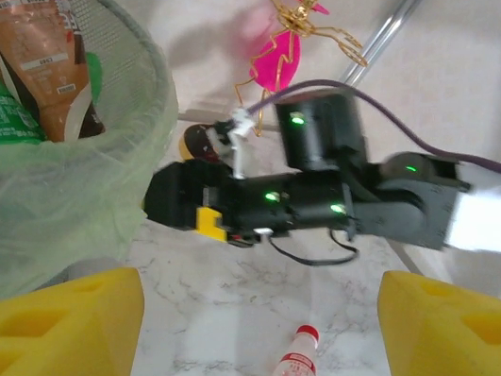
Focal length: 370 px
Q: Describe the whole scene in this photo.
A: A black robot arm with small green lights and a cable reaches across a white marbled surface, between two yellow gripper fingers in the foreground. On the left is a bin with a pale green liner, holding a brown pouch and something green. A small bottle with a red cap lies near the bottom, and a gold wire item with bright pink parts is at the top.
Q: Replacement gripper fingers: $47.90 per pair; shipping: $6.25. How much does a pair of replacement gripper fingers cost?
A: A pair of replacement gripper fingers costs $47.90.
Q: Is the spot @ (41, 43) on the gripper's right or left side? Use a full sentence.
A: Horizontally, the spot @ (41, 43) is offset from the gripper to the left.
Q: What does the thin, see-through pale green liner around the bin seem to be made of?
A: Thin plastic
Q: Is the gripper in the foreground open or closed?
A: Open
